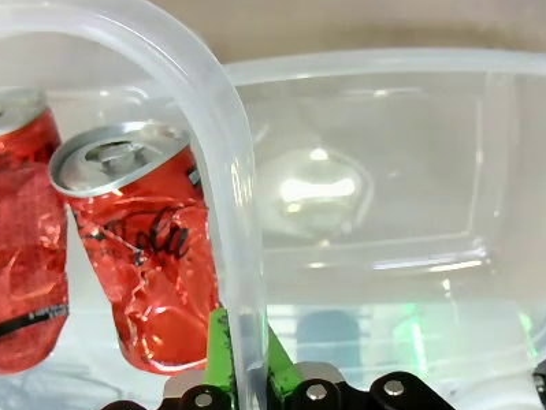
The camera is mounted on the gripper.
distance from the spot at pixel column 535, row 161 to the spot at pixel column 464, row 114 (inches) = 2.8
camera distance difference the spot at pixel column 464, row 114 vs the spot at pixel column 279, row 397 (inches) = 7.9
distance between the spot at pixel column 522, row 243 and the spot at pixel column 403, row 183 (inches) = 4.7
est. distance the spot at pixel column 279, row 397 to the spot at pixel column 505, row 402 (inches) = 16.4
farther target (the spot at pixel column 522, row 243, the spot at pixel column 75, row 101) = spot at pixel column 522, row 243
